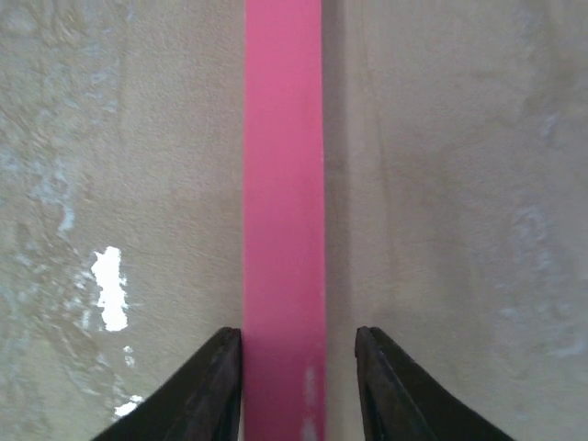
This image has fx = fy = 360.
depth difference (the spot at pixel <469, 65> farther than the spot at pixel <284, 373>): 2.4 centimetres
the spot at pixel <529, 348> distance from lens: 11.0 centimetres
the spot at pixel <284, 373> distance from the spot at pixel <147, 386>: 4.3 centimetres
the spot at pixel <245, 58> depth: 10.2 centimetres
